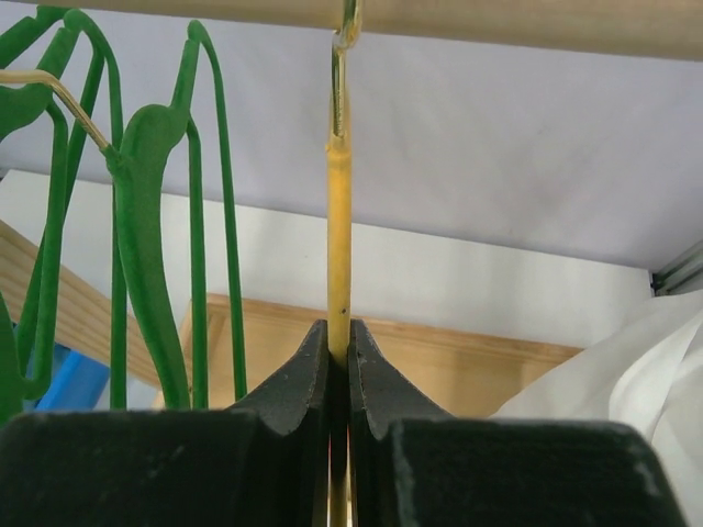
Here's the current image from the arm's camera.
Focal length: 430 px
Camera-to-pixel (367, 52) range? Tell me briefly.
17.4 inches from the camera.
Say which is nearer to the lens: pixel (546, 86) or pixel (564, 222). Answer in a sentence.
Pixel (546, 86) is the nearer one.
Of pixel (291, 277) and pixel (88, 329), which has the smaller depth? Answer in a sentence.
Pixel (88, 329) is closer to the camera.
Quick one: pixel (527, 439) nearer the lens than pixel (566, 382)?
yes
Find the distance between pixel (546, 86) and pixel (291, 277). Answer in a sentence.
It's about 16.6 inches.
